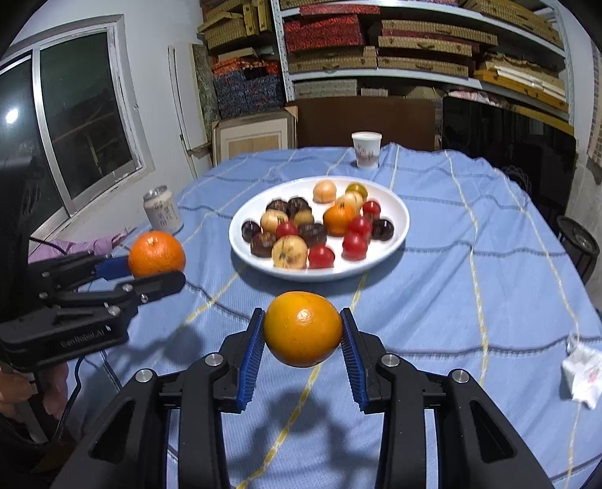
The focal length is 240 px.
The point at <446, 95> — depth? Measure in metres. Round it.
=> Approximately 0.90 metres
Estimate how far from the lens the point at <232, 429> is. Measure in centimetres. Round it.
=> Approximately 15 centimetres
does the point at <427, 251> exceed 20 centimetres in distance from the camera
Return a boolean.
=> True
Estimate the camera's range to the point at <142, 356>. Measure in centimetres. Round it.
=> Approximately 21 centimetres
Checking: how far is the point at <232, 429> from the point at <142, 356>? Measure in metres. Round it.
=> Approximately 0.14 metres
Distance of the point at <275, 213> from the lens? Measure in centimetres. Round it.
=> Approximately 34 centimetres
